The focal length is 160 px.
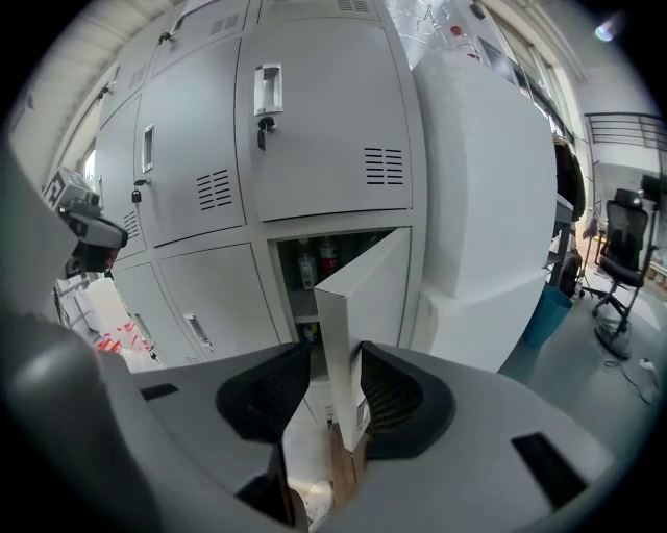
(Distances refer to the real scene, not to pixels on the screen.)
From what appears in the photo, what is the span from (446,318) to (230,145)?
506 mm

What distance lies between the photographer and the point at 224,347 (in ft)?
1.134

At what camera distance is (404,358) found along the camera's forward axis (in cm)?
6.7

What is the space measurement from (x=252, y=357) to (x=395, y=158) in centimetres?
31.0

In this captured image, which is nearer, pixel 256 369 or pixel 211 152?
pixel 256 369

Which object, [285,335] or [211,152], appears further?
[285,335]

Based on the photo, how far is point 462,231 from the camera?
224 millimetres

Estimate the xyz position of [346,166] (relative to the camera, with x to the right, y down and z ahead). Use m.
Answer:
(0.019, -0.156, 0.218)

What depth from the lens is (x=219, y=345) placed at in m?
0.342

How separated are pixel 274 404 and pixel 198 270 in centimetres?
33.1

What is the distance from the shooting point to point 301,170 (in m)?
0.211

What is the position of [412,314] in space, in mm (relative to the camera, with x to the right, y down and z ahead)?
(183, 113, 339)

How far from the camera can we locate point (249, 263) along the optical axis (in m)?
0.273

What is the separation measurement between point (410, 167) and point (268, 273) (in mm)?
319

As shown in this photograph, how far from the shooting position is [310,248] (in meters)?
0.497

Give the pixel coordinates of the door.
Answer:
(370, 296)

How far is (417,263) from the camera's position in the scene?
294mm

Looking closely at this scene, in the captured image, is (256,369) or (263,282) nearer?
(256,369)
